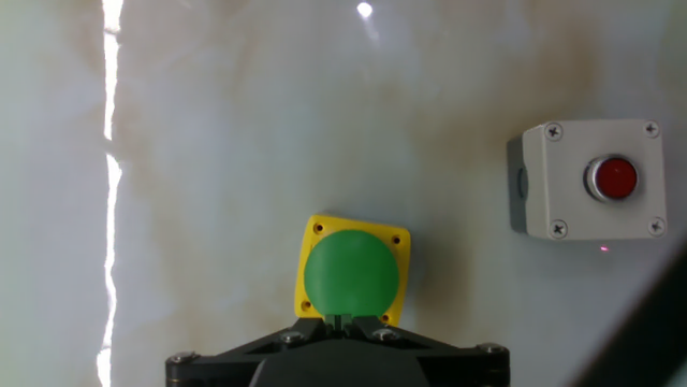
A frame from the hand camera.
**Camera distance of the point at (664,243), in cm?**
About 37.7 centimeters

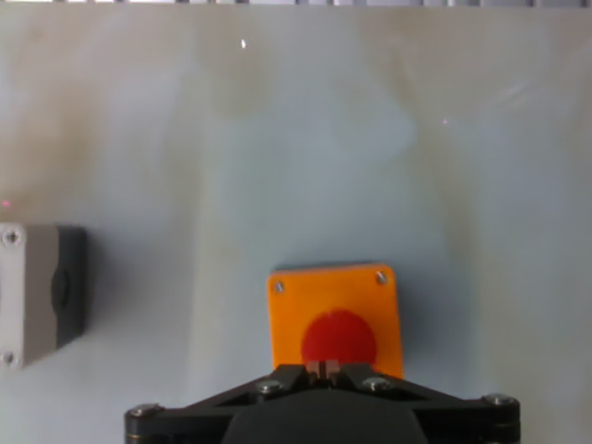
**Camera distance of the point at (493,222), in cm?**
About 37.4 centimeters

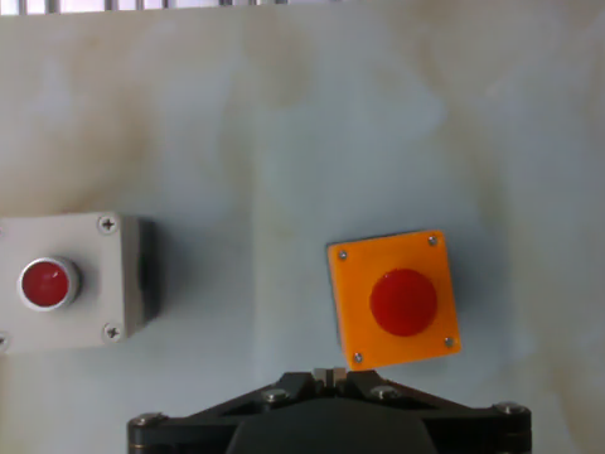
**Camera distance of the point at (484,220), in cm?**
About 39.3 centimeters

